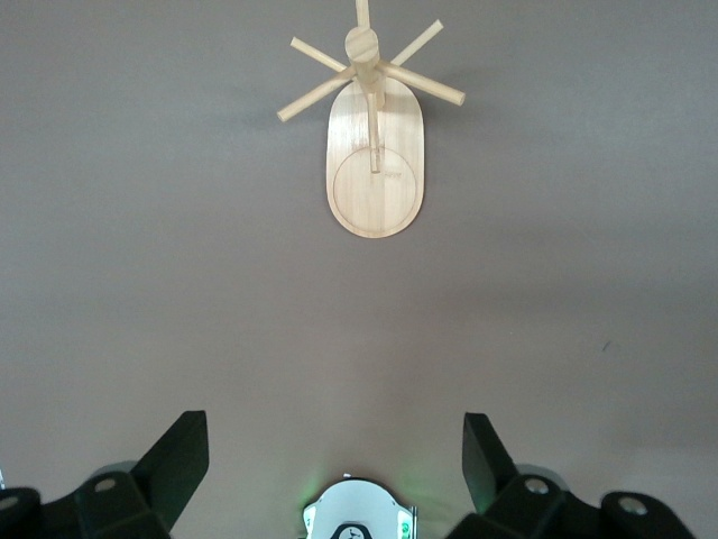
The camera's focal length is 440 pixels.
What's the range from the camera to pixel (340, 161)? 61.4 centimeters
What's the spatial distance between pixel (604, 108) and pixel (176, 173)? 61.0 centimeters
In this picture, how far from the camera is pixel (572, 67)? 57.5 centimeters
